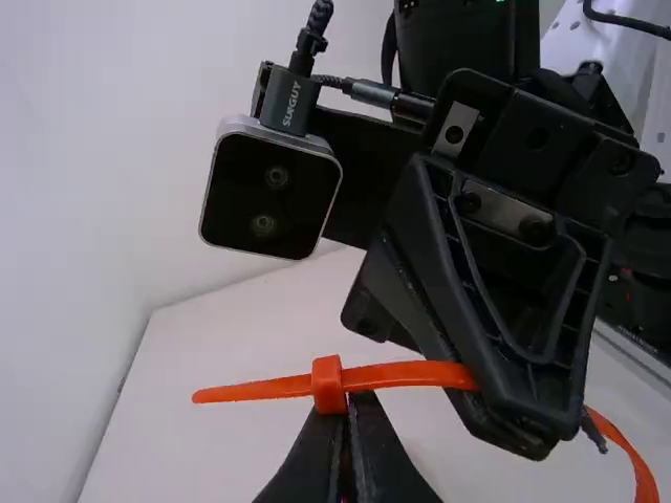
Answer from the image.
Input: Depth check: is point (570, 408) in front of the silver plate @ (511, 215) from the camera's point of view? Yes or no?
Output: Yes.
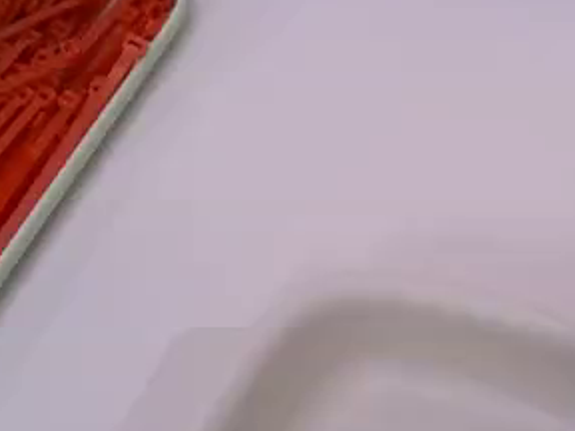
Input: Depth check: is point (356, 136) in front of point (172, 430) from the camera's point of view? Yes or no?
Output: No.
